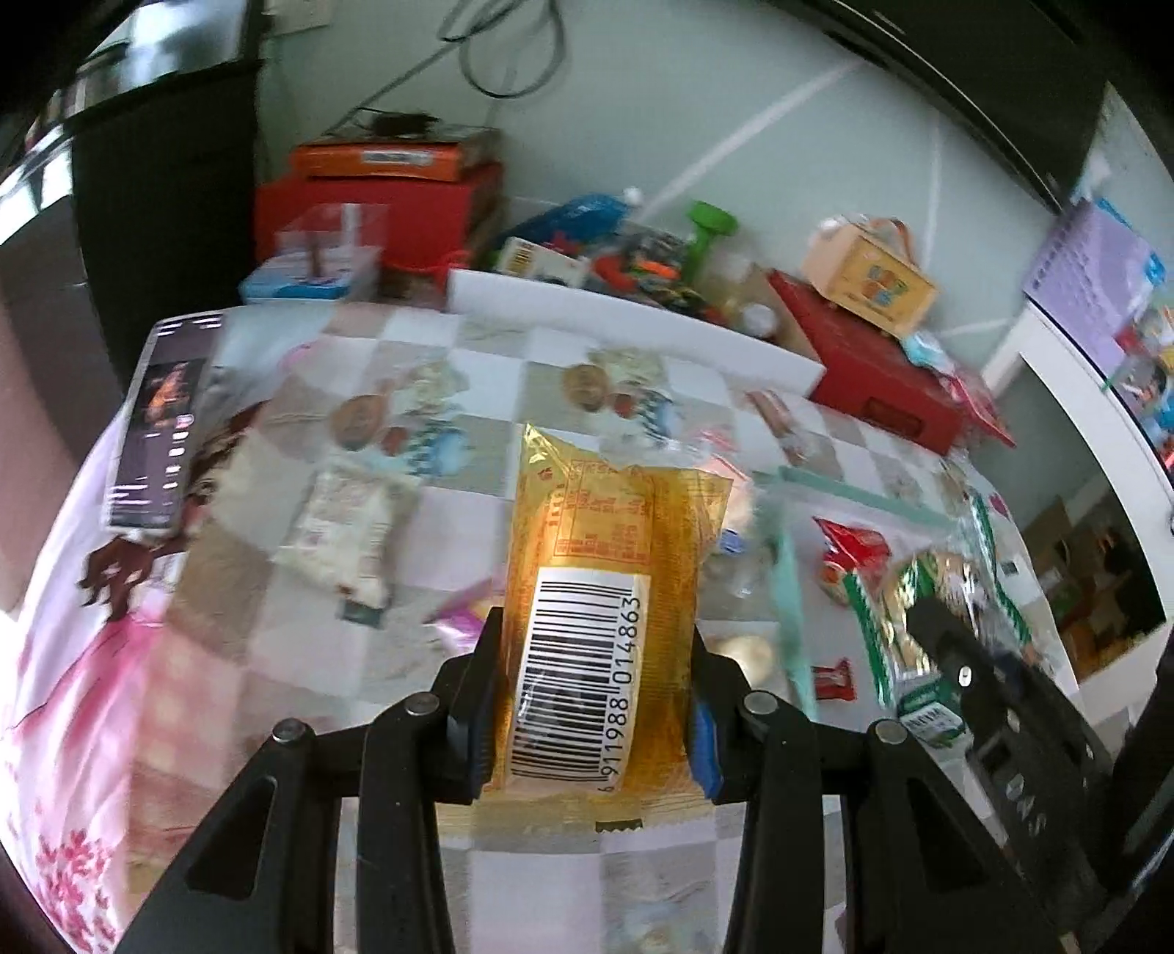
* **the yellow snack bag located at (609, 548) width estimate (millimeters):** 41
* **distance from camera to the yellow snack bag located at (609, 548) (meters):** 0.095
